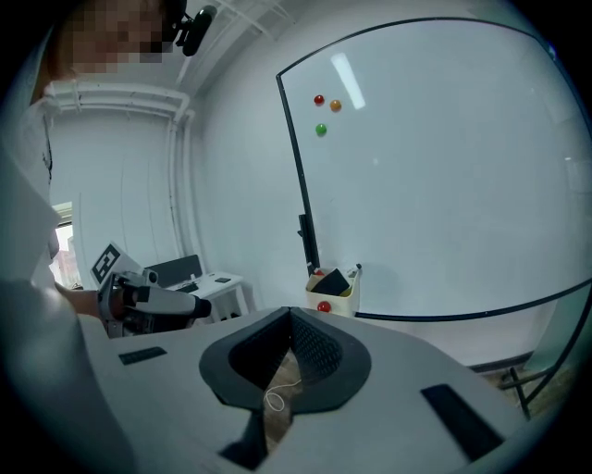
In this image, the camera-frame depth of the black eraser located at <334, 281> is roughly 31 cm.
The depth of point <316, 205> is 39 cm.
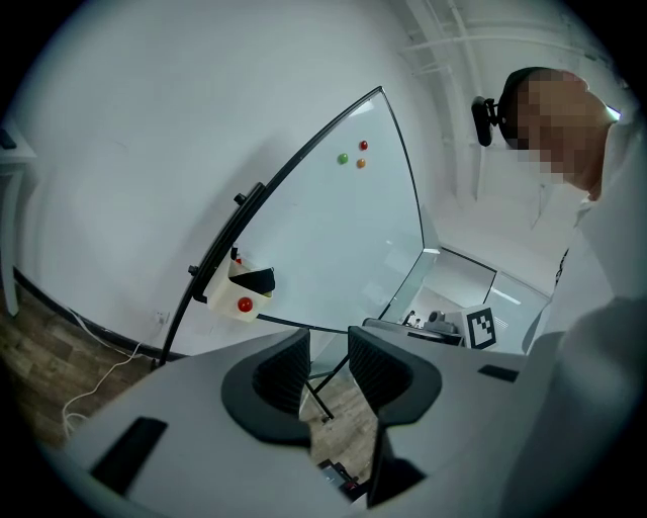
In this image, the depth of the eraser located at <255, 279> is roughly 31 cm.
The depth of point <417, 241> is 102 cm.
